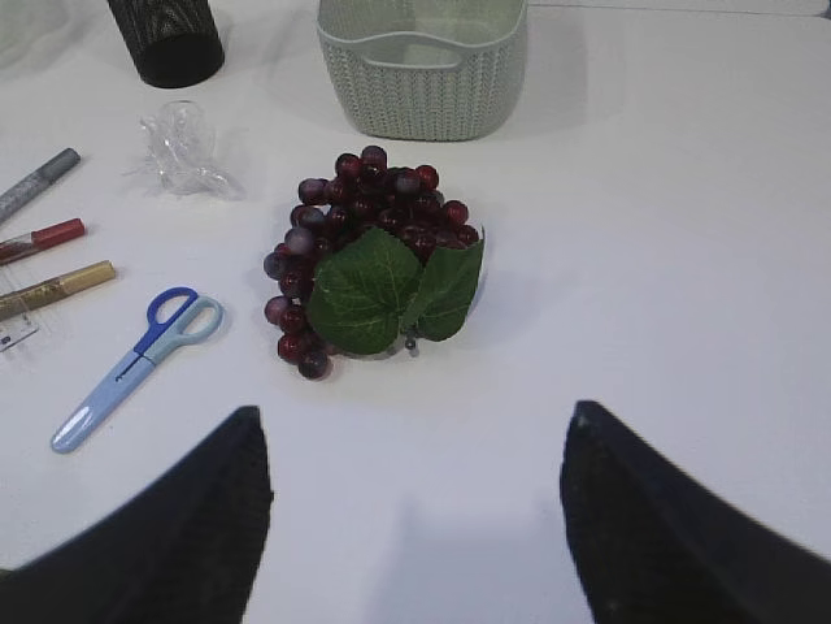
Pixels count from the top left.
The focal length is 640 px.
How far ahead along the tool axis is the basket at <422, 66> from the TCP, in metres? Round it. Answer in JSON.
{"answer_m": 0.37}
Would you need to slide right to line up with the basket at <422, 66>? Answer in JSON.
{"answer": true}
